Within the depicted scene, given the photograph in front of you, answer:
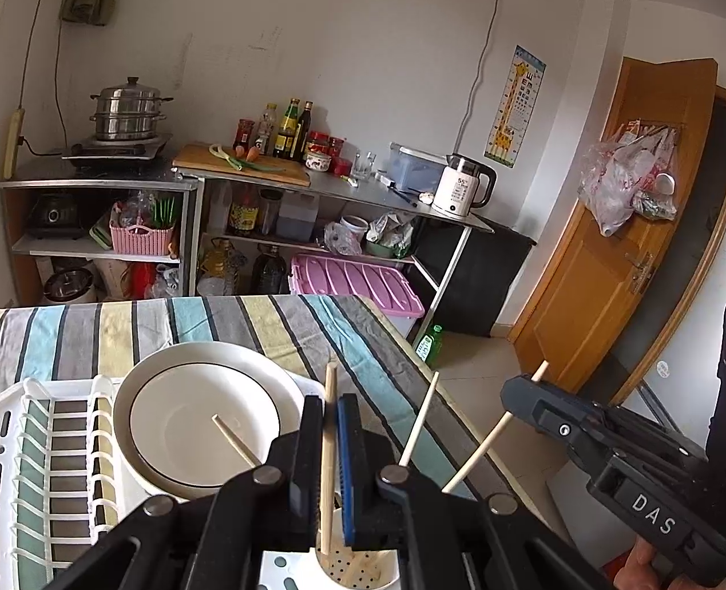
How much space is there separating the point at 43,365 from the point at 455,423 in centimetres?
50.6

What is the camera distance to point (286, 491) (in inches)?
2.89

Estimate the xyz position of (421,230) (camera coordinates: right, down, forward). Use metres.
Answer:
(0.294, -0.320, 1.727)

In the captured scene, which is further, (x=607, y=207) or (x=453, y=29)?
(x=453, y=29)

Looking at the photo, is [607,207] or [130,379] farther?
[607,207]

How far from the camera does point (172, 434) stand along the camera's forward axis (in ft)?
0.763

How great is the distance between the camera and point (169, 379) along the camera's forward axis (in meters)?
0.251

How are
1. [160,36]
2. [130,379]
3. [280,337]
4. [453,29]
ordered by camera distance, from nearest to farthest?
1. [130,379]
2. [280,337]
3. [160,36]
4. [453,29]

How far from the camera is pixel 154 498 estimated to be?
6.1 cm

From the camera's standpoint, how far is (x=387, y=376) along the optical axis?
0.456m

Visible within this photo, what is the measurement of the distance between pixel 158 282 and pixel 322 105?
3.260ft

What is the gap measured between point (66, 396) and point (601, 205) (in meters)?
1.692

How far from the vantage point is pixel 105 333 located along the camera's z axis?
34.3 cm

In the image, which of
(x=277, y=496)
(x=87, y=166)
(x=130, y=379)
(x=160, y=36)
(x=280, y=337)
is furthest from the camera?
(x=160, y=36)

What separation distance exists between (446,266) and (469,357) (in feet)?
1.992

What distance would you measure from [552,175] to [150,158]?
6.365 feet

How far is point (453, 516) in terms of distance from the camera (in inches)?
2.67

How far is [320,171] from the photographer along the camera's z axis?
1339mm

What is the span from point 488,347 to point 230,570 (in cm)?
213.6

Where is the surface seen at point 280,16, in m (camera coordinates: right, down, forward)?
(-0.295, -1.143, 1.075)

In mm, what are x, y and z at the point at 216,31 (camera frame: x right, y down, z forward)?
(-545, -1072, 1024)

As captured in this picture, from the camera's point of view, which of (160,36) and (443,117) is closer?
(160,36)

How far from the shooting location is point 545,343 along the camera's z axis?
5.798 ft
